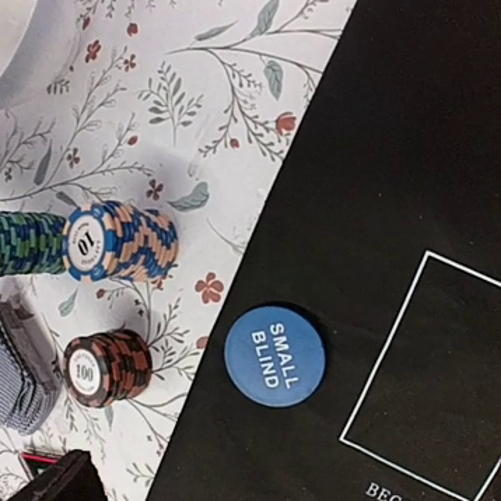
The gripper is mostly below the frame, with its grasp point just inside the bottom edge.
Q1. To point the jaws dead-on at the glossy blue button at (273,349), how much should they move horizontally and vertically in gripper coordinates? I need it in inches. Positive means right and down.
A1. (-0.4, 2.0)

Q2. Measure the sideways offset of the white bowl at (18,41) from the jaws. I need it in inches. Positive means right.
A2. -6.7

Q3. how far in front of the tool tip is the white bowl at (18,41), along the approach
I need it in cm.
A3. 21.0

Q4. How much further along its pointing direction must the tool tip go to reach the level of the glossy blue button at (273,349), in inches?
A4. 4.3

